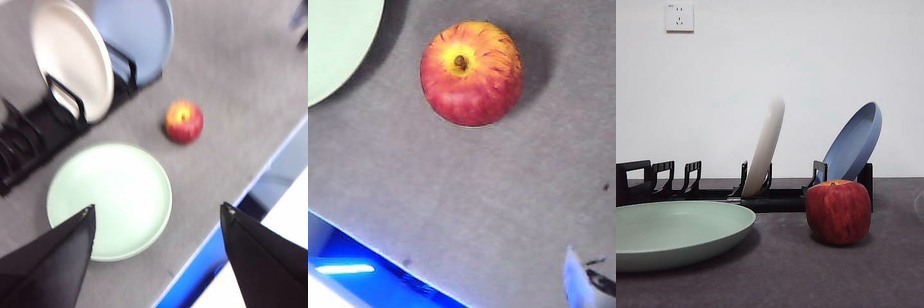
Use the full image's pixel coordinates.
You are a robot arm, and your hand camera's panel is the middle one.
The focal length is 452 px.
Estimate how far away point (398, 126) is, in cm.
38.5
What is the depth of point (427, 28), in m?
0.382
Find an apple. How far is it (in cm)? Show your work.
Pixel: (470, 72)
Endpoints: (471, 20), (471, 126)
Span in pixels = 126 - 20 = 106 px
Physical span: about 7.1 cm
Depth = focal length * physical span / span in pixels = 452 * 7.1 / 106 = 30.3 cm
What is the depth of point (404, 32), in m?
0.389
